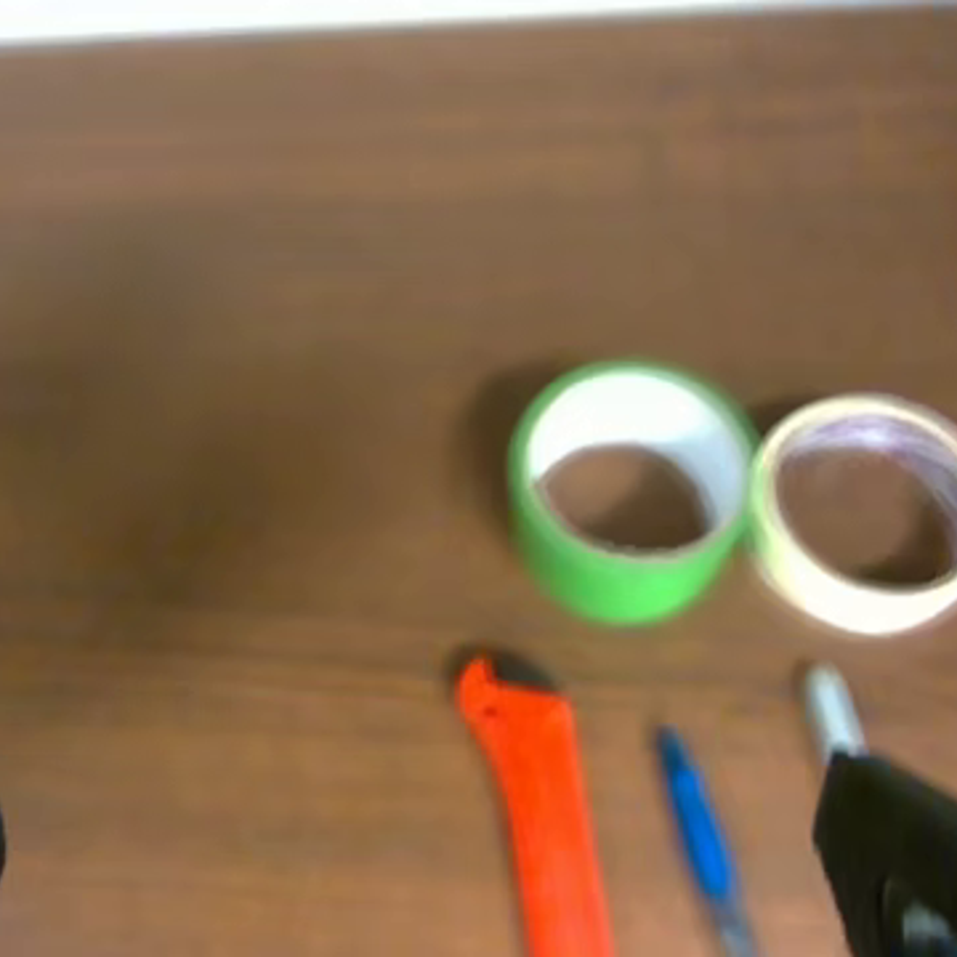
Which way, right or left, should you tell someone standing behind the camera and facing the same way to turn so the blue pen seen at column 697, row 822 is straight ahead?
right
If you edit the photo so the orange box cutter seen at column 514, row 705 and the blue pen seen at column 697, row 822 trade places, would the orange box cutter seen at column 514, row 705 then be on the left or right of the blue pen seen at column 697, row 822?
right
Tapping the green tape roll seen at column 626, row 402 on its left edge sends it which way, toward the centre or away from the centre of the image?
away from the centre
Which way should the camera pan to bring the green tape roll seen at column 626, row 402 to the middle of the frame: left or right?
right
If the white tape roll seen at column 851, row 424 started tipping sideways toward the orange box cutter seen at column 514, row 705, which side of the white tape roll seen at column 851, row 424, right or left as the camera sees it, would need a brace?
left
